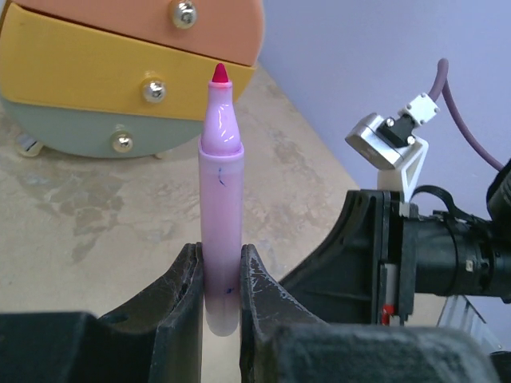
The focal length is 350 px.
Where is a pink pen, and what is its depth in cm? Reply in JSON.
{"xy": [219, 145], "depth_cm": 10.2}
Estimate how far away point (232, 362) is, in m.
0.35
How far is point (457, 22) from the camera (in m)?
0.58
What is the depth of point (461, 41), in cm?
58.3
